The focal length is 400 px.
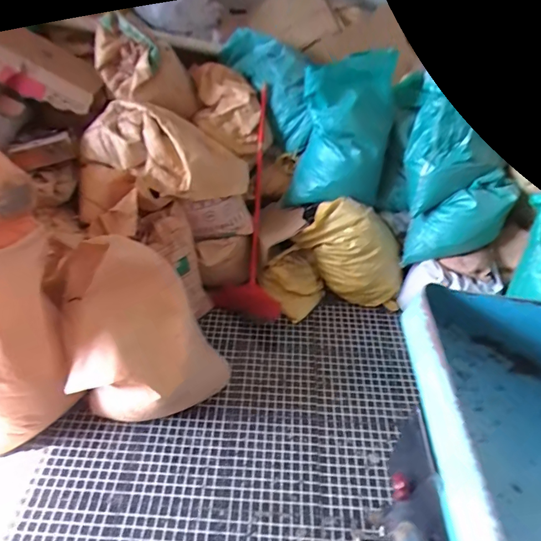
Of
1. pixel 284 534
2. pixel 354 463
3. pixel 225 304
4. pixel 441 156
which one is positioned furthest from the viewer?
pixel 225 304

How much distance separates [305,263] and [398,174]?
544 millimetres

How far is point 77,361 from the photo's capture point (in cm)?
108.9

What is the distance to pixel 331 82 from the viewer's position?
1420mm

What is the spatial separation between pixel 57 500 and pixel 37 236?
79.1 centimetres

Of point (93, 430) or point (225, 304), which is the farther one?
point (225, 304)

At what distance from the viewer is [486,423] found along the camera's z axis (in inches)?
17.38

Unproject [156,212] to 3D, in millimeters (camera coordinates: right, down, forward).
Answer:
(-421, -214, 1468)

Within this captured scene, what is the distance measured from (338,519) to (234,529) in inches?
12.07

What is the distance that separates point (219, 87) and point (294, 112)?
32.1 cm

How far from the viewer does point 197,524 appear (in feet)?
3.777

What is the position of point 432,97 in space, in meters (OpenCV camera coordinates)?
(0.552, -0.591, 1.356)

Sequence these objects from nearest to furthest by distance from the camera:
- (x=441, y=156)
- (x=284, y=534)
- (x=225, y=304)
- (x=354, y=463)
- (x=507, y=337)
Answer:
1. (x=507, y=337)
2. (x=284, y=534)
3. (x=354, y=463)
4. (x=441, y=156)
5. (x=225, y=304)

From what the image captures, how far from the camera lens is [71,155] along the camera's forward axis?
146.7 cm

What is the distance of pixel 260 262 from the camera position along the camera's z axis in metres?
1.686

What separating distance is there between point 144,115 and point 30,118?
395mm

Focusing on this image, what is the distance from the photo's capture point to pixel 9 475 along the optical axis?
1.232 metres

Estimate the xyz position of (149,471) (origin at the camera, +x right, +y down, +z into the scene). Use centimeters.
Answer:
(-38.1, 63.3, 124.8)

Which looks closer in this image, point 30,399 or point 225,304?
point 30,399

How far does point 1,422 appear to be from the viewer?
3.849 ft

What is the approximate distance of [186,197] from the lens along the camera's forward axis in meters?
1.445

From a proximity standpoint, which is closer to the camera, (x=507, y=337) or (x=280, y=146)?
(x=507, y=337)

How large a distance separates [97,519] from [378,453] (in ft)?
2.875
